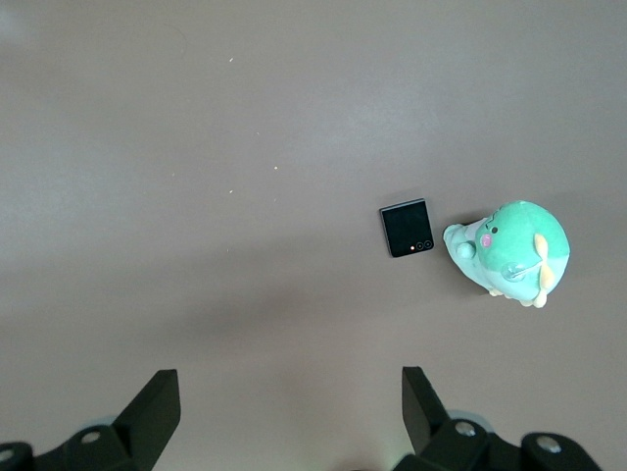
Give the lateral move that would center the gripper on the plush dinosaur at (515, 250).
25.0 centimetres to the right
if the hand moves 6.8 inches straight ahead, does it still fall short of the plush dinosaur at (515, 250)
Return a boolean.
true
